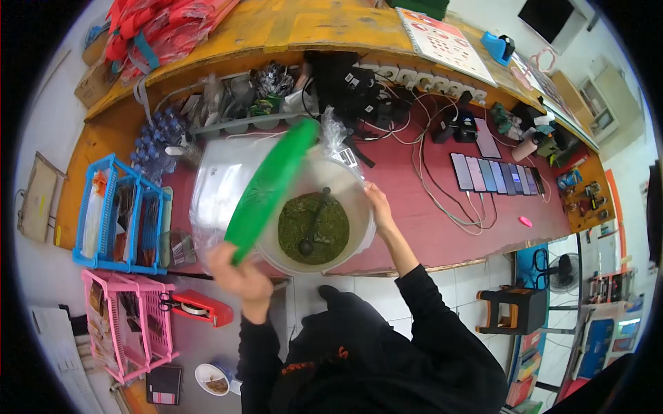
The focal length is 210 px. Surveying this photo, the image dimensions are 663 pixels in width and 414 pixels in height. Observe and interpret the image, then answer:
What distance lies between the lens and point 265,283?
0.255 m

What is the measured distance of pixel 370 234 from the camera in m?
0.426

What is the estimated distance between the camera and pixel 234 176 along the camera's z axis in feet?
2.075

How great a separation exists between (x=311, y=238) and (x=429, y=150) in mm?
567

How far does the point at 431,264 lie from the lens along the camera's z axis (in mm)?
624

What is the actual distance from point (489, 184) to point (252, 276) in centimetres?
93.5

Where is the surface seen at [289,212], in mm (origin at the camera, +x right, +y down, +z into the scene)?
(-142, -2, 592)

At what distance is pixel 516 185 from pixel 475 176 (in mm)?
303

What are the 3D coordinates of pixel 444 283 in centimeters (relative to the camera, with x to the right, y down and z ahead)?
(80.5, 53.9, 143.2)

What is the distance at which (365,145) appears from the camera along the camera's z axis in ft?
2.386

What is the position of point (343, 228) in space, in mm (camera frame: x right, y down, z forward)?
(13, 44, 614)

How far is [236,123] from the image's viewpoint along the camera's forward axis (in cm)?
64.1

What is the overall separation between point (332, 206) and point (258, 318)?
1.338ft

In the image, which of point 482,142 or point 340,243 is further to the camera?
point 482,142

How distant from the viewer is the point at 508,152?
32.61 inches

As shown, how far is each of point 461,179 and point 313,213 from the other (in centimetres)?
59.4

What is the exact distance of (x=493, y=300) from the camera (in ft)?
4.172

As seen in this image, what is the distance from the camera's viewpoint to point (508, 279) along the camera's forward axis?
136.9cm

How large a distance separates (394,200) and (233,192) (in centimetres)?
51.9
